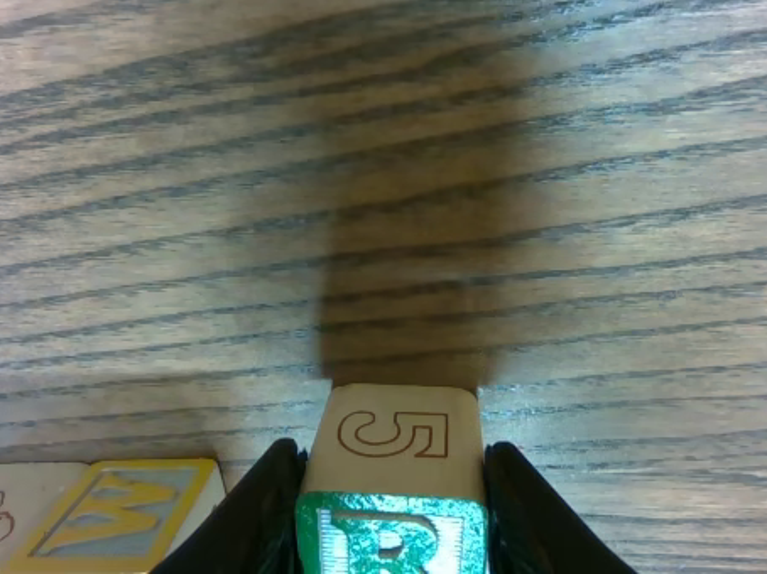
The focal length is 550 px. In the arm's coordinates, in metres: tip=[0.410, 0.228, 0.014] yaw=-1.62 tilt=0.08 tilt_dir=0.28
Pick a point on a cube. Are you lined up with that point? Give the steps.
Cube: pixel (389, 436)
Spot straight below the gripper: (409, 468)
Offset right in the picture ≈ -0.004 m
Offset up in the picture ≈ 0.005 m
Picture right, in the arm's axes = (cos(yaw), sin(yaw)) = (cos(-1.62), sin(-1.62)) = (-0.049, -0.999)
Picture up, in the arm's axes = (-sin(yaw), cos(yaw)) = (0.999, -0.049)
Move = offset right × picture right + offset up × picture up = -0.004 × (-0.049, -0.999) + 0.005 × (0.999, -0.049) = (0.005, 0.004) m
Target = tip + move = (0.410, 0.228) + (0.005, 0.004) = (0.415, 0.232) m
Distance to move = √(0.005² + 0.004²) = 0.006 m
Lined up (within 0.02 m)? 0.006 < 0.02, so yes
